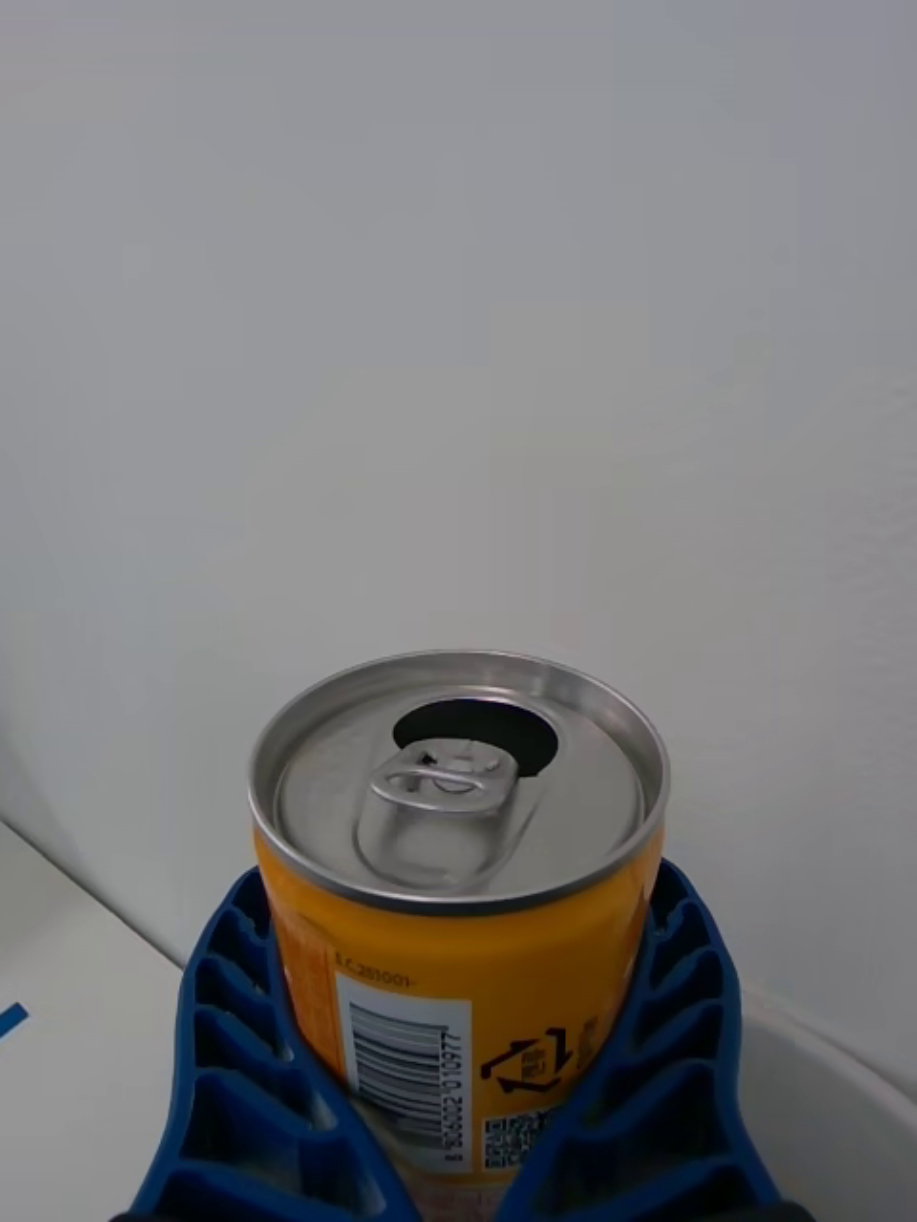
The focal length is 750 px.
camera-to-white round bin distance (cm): 19.7
